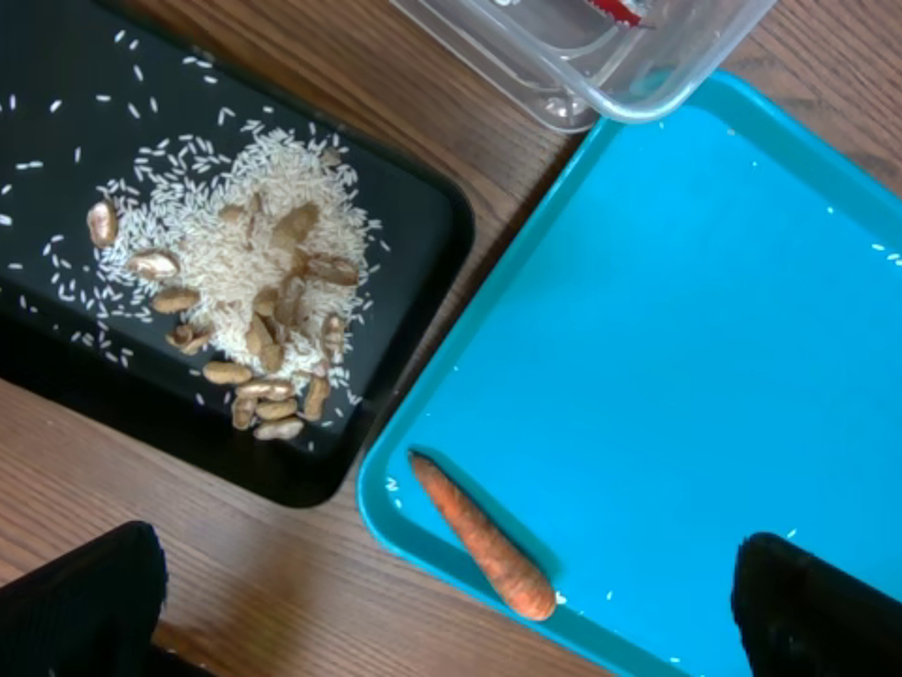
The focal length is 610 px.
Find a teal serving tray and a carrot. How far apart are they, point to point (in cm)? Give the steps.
Teal serving tray: pixel (739, 363), depth ≈ 32.8 cm
Carrot: pixel (513, 574), depth ≈ 34.6 cm
Gap in the image plane ≈ 17.0 cm
Depth gap = 34.6 − 32.8 = 1.8 cm
Straight-line distance = √(gap in the image plane² + depth gap²) = √(17.0² + 1.8²) = 17.1 cm
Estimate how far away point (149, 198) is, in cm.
30.3
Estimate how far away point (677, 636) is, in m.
0.387
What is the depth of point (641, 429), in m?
0.341
